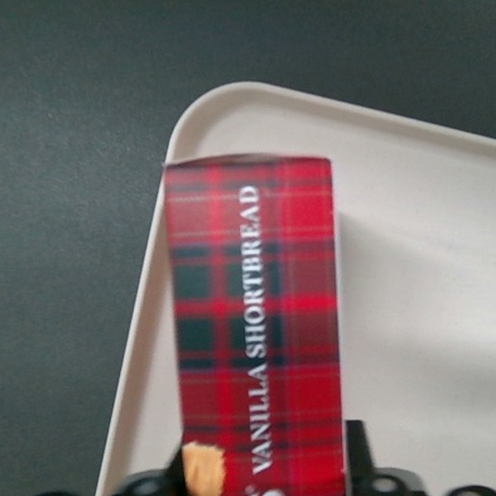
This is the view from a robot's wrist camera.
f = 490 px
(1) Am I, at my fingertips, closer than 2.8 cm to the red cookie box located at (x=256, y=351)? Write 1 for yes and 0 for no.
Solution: 0
